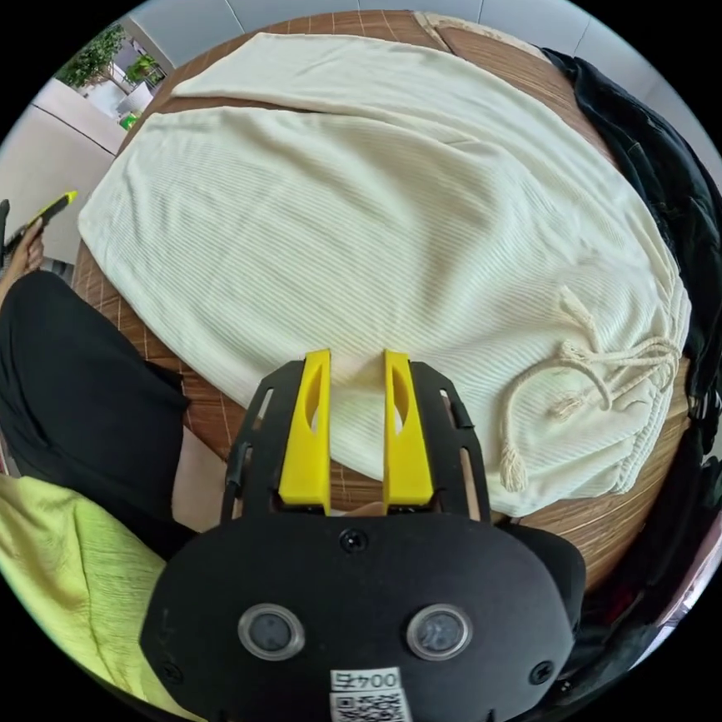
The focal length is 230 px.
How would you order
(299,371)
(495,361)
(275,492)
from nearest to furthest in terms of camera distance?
(275,492)
(299,371)
(495,361)

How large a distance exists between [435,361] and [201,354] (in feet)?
0.577

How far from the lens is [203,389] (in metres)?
0.174

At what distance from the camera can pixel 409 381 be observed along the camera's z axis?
0.316 feet

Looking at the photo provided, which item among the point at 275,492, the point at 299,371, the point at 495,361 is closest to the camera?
the point at 275,492

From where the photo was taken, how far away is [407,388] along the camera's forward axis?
0.307ft

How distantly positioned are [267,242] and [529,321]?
0.633 feet

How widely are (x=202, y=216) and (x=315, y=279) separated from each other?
5.11 inches

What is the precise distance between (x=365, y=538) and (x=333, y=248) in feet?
0.521

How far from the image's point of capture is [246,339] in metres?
0.157

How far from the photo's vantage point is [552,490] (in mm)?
125

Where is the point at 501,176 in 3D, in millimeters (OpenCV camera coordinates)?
(96, -125, 111)

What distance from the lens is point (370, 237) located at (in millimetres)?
146

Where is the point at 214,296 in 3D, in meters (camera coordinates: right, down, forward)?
(-0.114, -0.051, 0.157)

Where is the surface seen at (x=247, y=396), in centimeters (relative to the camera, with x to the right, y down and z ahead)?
(-8.3, 2.6, 15.8)

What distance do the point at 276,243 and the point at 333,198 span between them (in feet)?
0.175

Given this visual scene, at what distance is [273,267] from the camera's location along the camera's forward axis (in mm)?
153

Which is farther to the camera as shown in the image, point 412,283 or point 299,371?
point 412,283

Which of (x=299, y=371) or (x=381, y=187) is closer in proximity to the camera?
(x=299, y=371)

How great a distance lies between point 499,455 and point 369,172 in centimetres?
22.3

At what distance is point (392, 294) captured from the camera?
0.148m

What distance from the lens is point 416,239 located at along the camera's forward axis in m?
0.142
